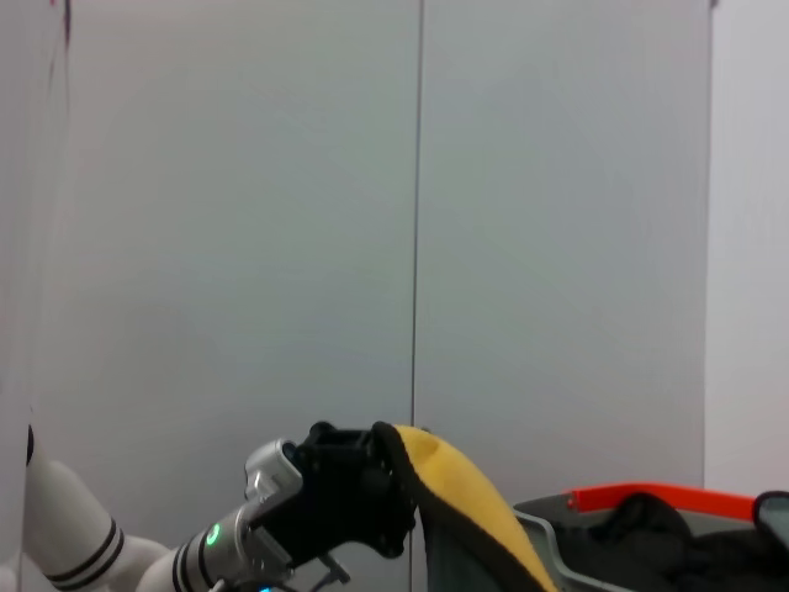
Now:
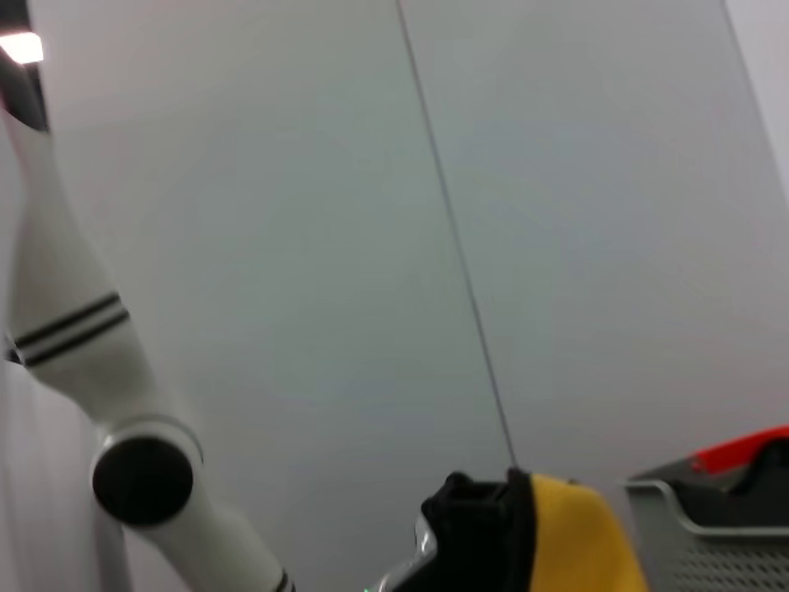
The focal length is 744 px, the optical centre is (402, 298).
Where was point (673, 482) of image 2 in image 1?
[555, 524]
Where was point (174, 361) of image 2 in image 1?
[116, 285]
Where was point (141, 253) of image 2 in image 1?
[108, 167]
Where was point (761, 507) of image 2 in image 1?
[623, 565]
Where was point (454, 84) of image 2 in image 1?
[454, 87]
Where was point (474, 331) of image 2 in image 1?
[409, 327]
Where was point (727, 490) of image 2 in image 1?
[588, 527]
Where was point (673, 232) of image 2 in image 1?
[606, 283]
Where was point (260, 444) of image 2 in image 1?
[182, 386]
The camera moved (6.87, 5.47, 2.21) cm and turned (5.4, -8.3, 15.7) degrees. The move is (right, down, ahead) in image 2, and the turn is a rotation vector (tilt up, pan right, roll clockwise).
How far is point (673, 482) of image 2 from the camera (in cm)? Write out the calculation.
Same point in image 1: (555, 524)
Lens distortion: small
Corrected for the turn = (555, 524) rotated by (-5.4, 8.3, -15.7) degrees = (749, 545)
Disparity in x = 749 - 673 = 76 px
Pixels from centre = 749 - 402 = 347 px
Depth = (focal length * move right - pixels from centre * move ahead) / disparity = (744 * 6.87 - 347 * 2.21) / 76 = (5111.28 - 766.87) / 76 = 4344.41 / 76 = 57.2 cm
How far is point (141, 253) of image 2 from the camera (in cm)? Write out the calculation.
Same point in image 1: (108, 167)
Lens distortion: small
Corrected for the turn = (108, 167) rotated by (-5.4, 8.3, -15.7) degrees = (214, 307)
Disparity in x = 214 - 141 = 73 px
Pixels from centre = 214 - 402 = -188 px
Depth = (focal length * move right - pixels from centre * move ahead) / disparity = (744 * 6.87 - (-188) * 2.21) / 73 = (5111.28 - (-415.48)) / 73 = 5526.76 / 73 = 75.7 cm
